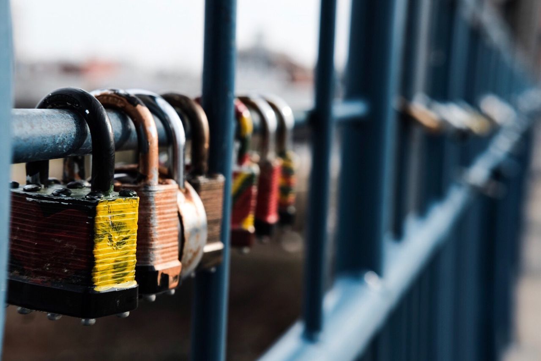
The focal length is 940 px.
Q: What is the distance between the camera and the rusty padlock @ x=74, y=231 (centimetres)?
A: Approximately 30.8 centimetres.
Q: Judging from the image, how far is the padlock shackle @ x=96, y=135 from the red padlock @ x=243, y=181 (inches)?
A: My estimate is 6.0 inches.
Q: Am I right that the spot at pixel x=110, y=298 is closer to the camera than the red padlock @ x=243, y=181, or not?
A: yes
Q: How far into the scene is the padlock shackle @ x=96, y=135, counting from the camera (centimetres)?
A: 30.9 centimetres, roughly.
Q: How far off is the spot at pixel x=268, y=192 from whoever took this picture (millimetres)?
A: It's roughly 482 millimetres from the lens.
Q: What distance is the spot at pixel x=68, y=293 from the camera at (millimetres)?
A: The spot at pixel x=68, y=293 sits about 309 millimetres away.
